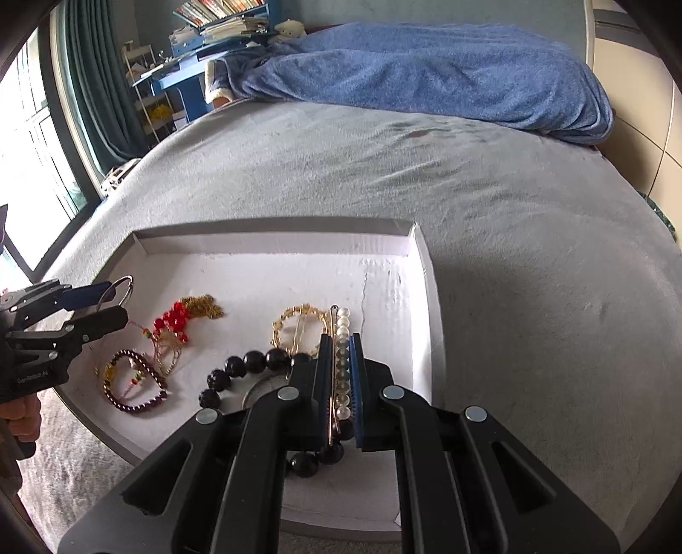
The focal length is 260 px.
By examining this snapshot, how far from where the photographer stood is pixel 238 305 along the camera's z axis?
0.186 meters

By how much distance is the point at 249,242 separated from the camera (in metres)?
0.211

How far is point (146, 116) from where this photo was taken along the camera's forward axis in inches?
50.24

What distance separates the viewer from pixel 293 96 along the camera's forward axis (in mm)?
686

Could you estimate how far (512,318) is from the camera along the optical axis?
0.523 feet

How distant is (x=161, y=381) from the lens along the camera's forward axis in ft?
0.470

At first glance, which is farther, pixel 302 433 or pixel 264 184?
pixel 264 184

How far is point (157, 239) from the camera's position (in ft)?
0.733

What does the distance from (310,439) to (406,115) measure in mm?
670

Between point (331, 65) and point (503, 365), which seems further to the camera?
point (331, 65)

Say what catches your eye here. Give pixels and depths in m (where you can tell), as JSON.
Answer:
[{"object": "window", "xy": [30, 170]}, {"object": "white tray", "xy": [273, 252], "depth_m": 0.215}]

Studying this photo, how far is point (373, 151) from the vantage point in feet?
1.155

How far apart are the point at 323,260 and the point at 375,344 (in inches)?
3.18

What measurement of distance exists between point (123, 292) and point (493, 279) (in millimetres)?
348

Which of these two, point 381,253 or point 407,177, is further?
point 407,177

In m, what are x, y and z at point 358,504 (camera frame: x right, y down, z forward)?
(0.010, 0.112, 0.095)

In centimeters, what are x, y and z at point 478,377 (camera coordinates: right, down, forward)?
(8.6, 6.0, 13.6)

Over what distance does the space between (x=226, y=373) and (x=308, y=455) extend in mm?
69
